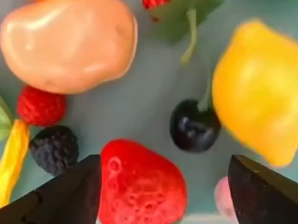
Query: I'm checking: the strawberry at column 142, row 190 further than 20 centimetres from the camera?
[A] No
[B] Yes
Result: [A]
Query: How far does the strawberry at column 142, row 190 sit from the spot at column 27, row 100?
[A] 10.8 centimetres
[B] 6.4 centimetres
[C] 30.8 centimetres
[D] 18.2 centimetres
Result: [B]
Query: distance camera the spot at column 230, row 116
[A] 12.2 centimetres
[B] 6.1 centimetres
Result: [A]
Query: How far does the camera sit from the spot at column 154, row 71?
[A] 7.4 centimetres
[B] 1.9 centimetres
[C] 14.8 centimetres
[D] 3.7 centimetres
Result: [C]
Query: How much distance separates the camera from the spot at column 241, row 116?
[A] 39.6 centimetres
[B] 6.5 centimetres
[C] 21.7 centimetres
[D] 11.9 centimetres
Result: [D]
Query: Can you estimate how far the spot at column 252, row 68 is from the spot at column 8, row 158?
[A] 17.5 centimetres
[B] 11.4 centimetres
Result: [B]
Query: Determine whether the spot at column 252, row 68 is positioned at a distance of less than 6.8 centimetres from the camera.
[A] No
[B] Yes
Result: [A]
Query: Compute the depth of the spot at column 8, row 158 in camera coordinates.
[A] 13.5 centimetres
[B] 44.0 centimetres
[C] 24.4 centimetres
[D] 7.5 centimetres
Result: [A]
